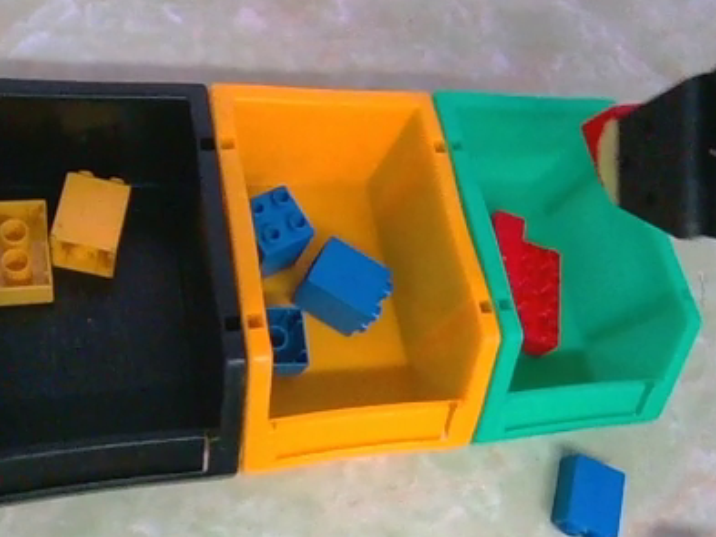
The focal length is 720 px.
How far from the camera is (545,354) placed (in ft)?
1.446

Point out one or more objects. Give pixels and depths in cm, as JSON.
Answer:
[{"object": "black bin", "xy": [90, 461], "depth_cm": 28.8}, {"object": "green bin", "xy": [572, 399], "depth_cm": 38.6}, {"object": "orange bin", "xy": [361, 426], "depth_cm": 33.8}]

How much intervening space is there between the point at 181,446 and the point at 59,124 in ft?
0.531

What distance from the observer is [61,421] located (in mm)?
325

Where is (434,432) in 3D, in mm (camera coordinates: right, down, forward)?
(37, 82, 357)

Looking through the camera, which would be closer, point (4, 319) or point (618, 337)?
point (4, 319)

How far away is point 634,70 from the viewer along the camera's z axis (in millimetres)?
586

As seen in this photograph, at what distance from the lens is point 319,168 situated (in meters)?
0.417

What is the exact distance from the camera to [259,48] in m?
0.467

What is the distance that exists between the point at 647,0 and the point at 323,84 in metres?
0.319

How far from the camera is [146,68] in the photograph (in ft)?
1.414

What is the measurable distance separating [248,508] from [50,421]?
4.14 inches

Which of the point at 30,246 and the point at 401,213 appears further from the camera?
the point at 401,213

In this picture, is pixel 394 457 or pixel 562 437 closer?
pixel 394 457

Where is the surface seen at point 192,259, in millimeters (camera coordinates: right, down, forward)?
(-81, -4, 345)

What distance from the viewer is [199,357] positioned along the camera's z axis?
339mm

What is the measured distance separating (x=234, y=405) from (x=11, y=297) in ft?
0.414

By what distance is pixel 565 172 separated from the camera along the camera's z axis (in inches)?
18.32
